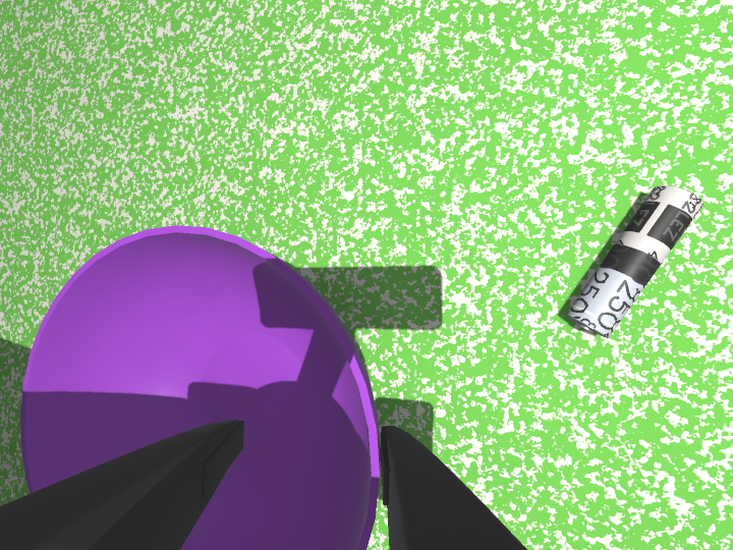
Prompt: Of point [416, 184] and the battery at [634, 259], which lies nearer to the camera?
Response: The battery at [634, 259].

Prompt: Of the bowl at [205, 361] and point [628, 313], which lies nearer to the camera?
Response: Point [628, 313].

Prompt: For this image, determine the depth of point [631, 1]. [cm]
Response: 16.0 centimeters.

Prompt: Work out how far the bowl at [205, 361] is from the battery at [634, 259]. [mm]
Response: 226 millimeters.

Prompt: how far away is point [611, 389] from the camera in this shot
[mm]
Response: 159 millimeters.

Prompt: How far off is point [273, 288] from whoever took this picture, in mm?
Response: 182 millimeters.

